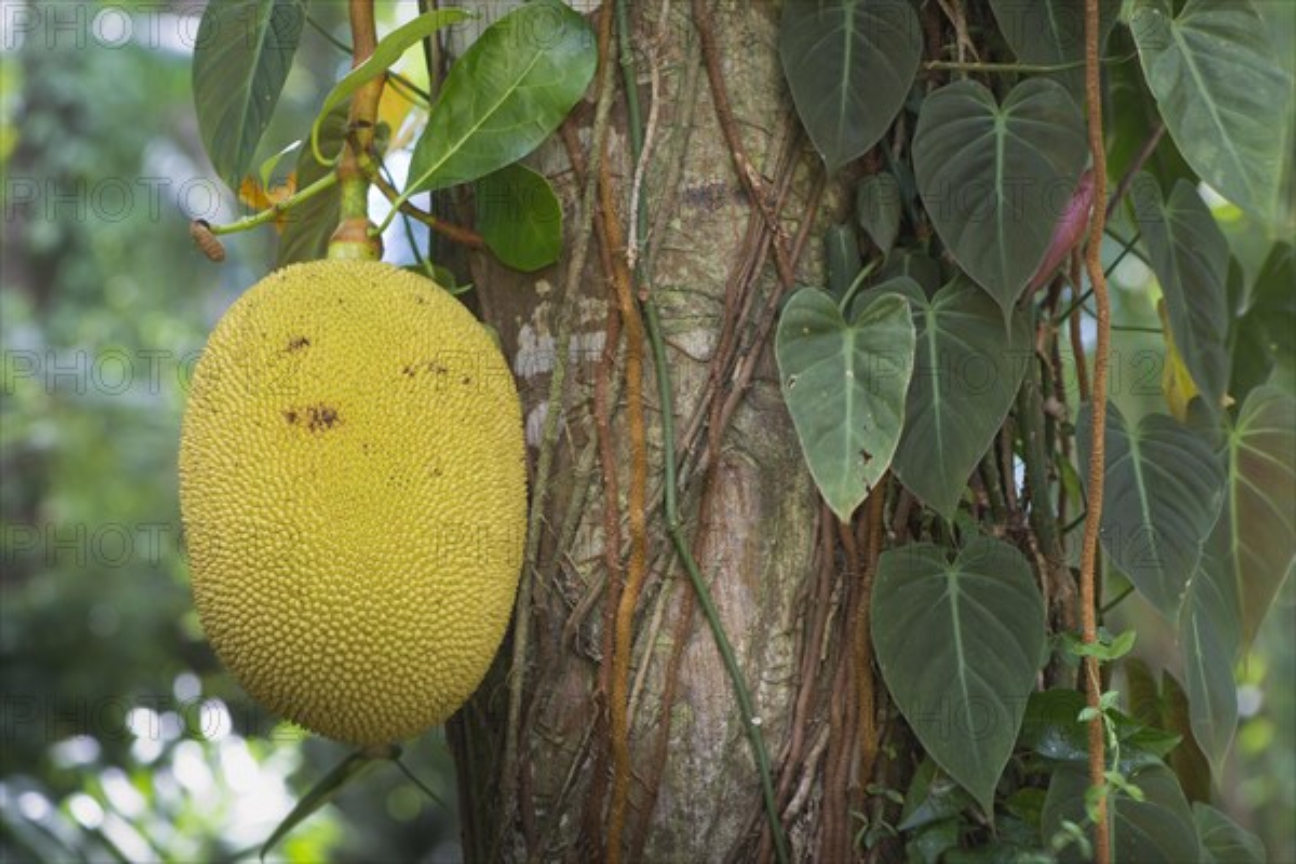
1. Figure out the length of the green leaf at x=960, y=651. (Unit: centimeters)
I'd guess 19.1 cm.
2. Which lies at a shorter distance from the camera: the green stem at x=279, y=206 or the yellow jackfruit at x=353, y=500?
Pretty sure it's the yellow jackfruit.
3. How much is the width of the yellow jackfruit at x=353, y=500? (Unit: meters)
It measures about 0.232 m.
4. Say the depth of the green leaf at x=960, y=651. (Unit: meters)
1.594 m from the camera.
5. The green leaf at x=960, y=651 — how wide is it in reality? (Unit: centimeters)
Something like 12.0 cm.
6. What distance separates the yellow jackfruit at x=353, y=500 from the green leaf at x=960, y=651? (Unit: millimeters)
It's about 449 mm.
